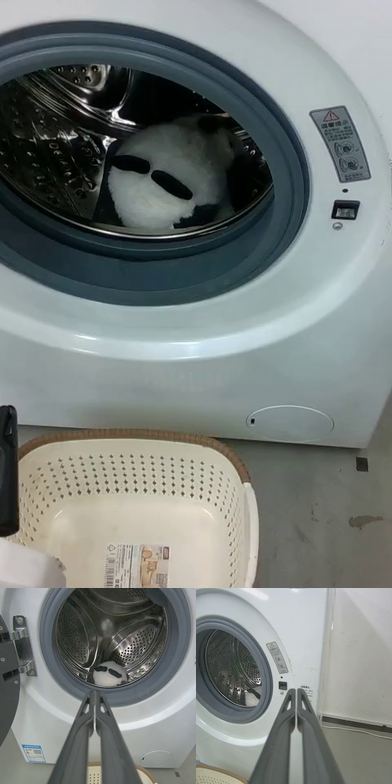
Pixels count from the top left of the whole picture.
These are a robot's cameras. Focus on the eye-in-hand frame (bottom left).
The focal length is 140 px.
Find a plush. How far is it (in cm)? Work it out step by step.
Pixel: (109, 676)
Edges: (90, 673), (127, 673)
Size in pixels = 127 - 90 = 37 px
Actual size ≈ 14.3 cm
Distance from the camera = focal length * actual size / size in pixels = 140 * 14.3 / 37 = 54.1 cm
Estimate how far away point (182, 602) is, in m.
0.266
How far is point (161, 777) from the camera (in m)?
0.534
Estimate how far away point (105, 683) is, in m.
0.522
